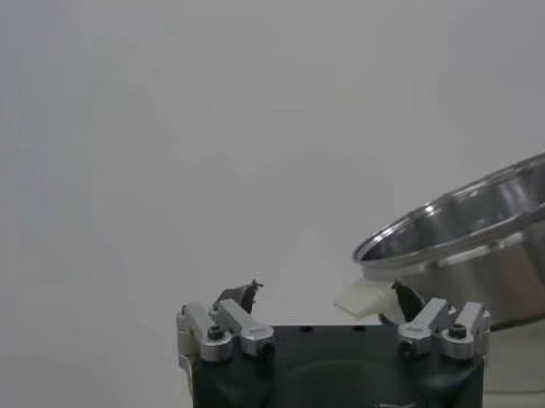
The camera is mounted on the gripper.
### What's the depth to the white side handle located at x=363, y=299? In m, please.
0.337 m.

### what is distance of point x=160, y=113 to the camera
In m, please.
0.671 m.

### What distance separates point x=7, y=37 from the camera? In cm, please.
64.5 cm.

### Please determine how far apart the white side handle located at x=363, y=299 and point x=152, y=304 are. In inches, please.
17.4 in.

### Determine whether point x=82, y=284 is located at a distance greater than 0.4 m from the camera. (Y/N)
Y.

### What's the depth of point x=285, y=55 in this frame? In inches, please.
27.7 in.

